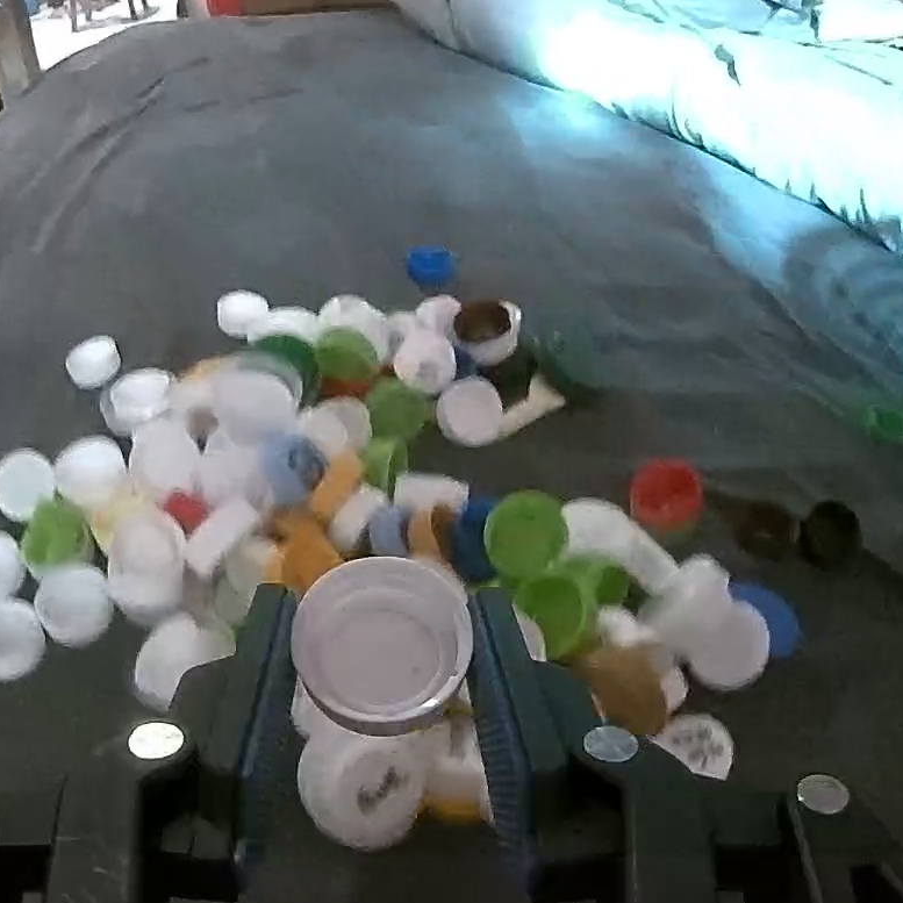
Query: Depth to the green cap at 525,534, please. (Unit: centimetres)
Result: 24.8 cm, roughly.
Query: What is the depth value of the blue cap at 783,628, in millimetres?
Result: 238 mm, roughly.
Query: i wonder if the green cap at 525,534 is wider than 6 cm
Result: No
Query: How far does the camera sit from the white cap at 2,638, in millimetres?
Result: Looks like 246 mm.
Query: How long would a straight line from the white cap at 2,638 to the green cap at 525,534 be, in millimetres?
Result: It comes to 206 mm.
